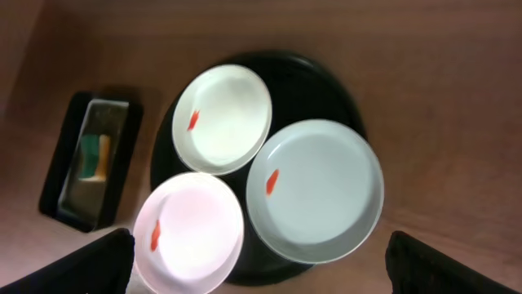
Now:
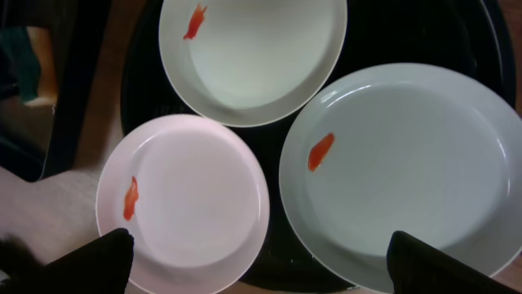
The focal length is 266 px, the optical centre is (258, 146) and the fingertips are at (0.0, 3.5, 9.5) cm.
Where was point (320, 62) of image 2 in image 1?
[263, 128]
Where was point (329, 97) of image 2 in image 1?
[270, 147]
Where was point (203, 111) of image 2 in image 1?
[199, 169]
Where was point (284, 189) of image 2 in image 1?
[252, 210]
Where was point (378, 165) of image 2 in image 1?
[307, 184]
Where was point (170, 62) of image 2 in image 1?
[179, 144]
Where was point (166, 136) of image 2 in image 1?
[178, 190]
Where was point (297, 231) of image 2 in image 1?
[263, 237]
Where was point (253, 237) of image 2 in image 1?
[235, 248]
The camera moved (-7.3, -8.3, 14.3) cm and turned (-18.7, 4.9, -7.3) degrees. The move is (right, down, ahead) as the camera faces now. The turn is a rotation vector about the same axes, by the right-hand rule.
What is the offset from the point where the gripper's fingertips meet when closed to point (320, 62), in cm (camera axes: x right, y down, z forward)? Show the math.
Match in image 1: (263, 128)
Lens distortion: small
Corrected for the turn = (263, 128) rotated by (18.7, -4.9, 7.3) degrees = (248, 35)
Parallax in x = 248 - 320 = -72 px
Pixels from centre = 248 - 258 = -10 px
Depth = (focal length * move right - pixels from centre * move ahead) / parallax = (266 * (-7.3) - (-10) * 14.3) / (-72) = (-1941.8 - (-143)) / (-72) = -1798.8 / (-72) = 25.0 cm
Right of the camera = (x - centre x) * depth / focal length = (320 - 258) * 25.0 / 266 = 5.8 cm
Down from the camera = (y - centre y) * depth / focal length = (62 - 146) * 25.0 / 266 = -7.9 cm
Offset = (right, down, depth) - fingertips = (5.8, -7.9, 25.0) - (0.0, 3.5, 9.5) = (5.8, -11.4, 15.5) cm
Between the fingers? no
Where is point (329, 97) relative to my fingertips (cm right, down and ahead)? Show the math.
Match in image 1: (270, 147)
Lens distortion: small
Corrected for the turn = (270, 147) rotated by (18.7, -4.9, 7.3) degrees = (253, 57)
Parallax in x = 253 - 329 = -76 px
Pixels from centre = 253 - 258 = -5 px
Depth = (focal length * move right - pixels from centre * move ahead) / parallax = (266 * (-7.3) - (-5) * 14.3) / (-76) = (-1941.8 - (-71.5)) / (-76) = -1870.3 / (-76) = 24.6 cm
Right of the camera = (x - centre x) * depth / focal length = (329 - 258) * 24.6 / 266 = 6.6 cm
Down from the camera = (y - centre y) * depth / focal length = (97 - 146) * 24.6 / 266 = -4.5 cm
Offset = (right, down, depth) - fingertips = (6.6, -4.5, 24.6) - (0.0, 3.5, 9.5) = (6.6, -8.0, 15.1) cm
Between the fingers? no
